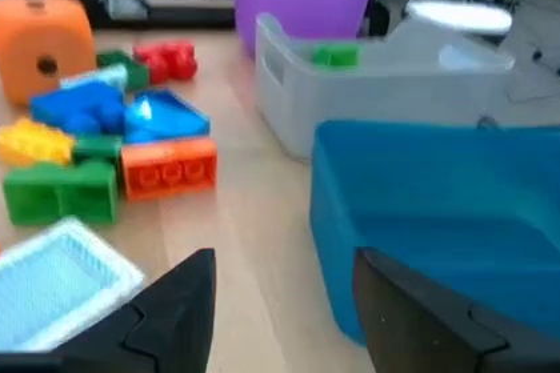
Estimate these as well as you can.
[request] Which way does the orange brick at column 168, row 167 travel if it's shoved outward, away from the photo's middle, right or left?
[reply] left
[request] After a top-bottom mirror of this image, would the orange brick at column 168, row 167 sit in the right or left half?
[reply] left
